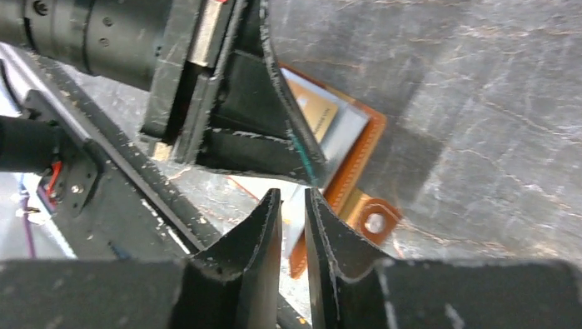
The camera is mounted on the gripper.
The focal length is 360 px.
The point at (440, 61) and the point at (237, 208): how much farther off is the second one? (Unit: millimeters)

75

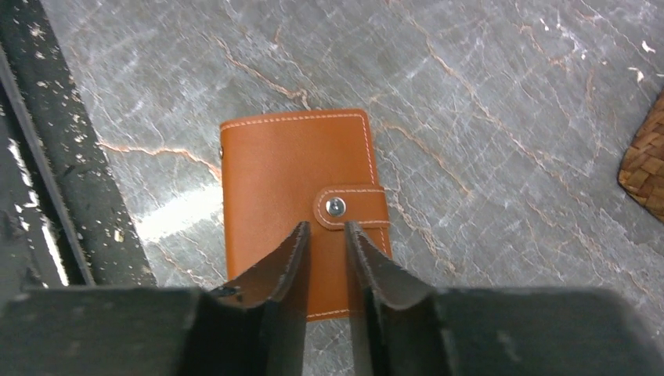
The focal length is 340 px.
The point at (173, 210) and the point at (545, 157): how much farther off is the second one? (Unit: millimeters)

33

